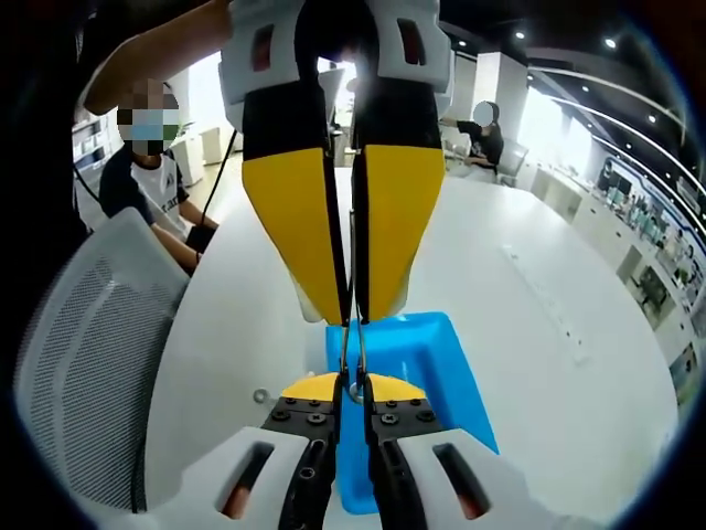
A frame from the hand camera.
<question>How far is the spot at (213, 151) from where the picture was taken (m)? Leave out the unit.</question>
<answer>2.894</answer>
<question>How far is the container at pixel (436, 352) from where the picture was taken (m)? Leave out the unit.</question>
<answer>0.225</answer>
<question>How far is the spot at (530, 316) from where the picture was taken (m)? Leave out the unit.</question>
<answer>0.286</answer>
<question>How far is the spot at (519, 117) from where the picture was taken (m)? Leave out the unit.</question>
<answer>2.516</answer>
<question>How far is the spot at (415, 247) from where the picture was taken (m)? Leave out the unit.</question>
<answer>0.058</answer>
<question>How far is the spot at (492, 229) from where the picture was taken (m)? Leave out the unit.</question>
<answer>0.484</answer>
